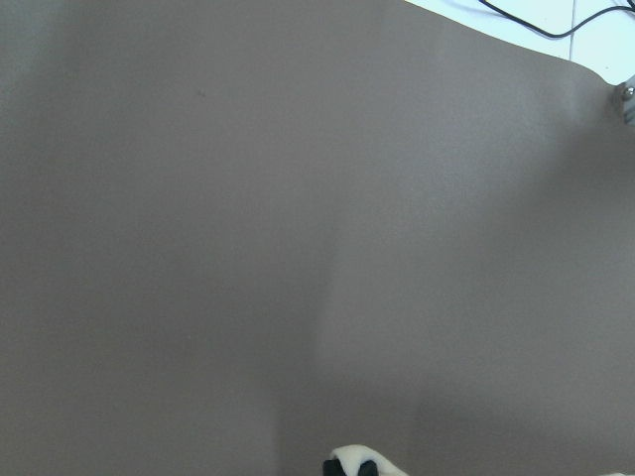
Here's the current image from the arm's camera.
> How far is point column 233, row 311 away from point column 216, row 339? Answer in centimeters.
1.4 centimeters
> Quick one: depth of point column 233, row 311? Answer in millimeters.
208 millimeters
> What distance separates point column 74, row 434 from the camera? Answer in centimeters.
18.0 centimeters
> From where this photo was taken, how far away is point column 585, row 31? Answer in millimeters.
485 millimeters
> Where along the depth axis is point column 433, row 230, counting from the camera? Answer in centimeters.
24.4 centimeters
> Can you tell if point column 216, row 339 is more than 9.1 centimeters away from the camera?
yes
